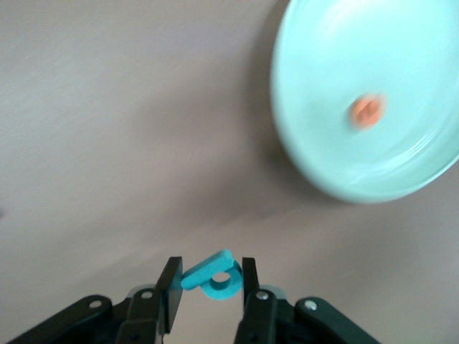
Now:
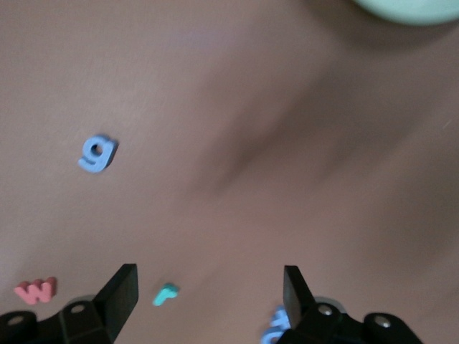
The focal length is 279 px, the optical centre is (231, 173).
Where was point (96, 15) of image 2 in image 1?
[13, 74]
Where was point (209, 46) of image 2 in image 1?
[140, 149]
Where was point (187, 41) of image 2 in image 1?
[117, 137]
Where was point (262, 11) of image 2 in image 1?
[207, 135]
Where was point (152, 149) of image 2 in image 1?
[36, 234]
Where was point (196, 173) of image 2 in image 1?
[84, 271]
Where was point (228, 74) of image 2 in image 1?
[152, 181]
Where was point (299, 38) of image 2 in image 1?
[235, 170]
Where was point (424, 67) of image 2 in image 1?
[337, 227]
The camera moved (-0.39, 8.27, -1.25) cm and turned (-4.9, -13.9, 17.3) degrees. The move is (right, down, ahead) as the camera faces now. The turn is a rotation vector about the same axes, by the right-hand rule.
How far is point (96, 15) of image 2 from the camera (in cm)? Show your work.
Match in image 1: (13, 74)
Lens distortion: small
Without the rotation = (13, 74) rotated by (4.9, 13.9, -17.3) degrees = (83, 116)
Parallax in y = 116 - 15 = 101 px
Pixels from centre = 116 - 173 = -57 px
Depth = (focal length * move down - pixels from centre * move ahead) / parallax = (279 * 8.27 - (-57) * (-1.25)) / 101 = (2307.33 - 71.25) / 101 = 2236.08 / 101 = 22.1 cm
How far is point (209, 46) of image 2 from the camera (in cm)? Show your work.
Match in image 1: (140, 149)
Lens distortion: small
Without the rotation = (140, 149) rotated by (4.9, 13.9, -17.3) degrees = (203, 144)
Parallax in y = 144 - 46 = 98 px
Pixels from centre = 144 - 173 = -29 px
Depth = (focal length * move down - pixels from centre * move ahead) / parallax = (279 * 8.27 - (-29) * (-1.25)) / 98 = (2307.33 - 36.25) / 98 = 2271.08 / 98 = 23.2 cm
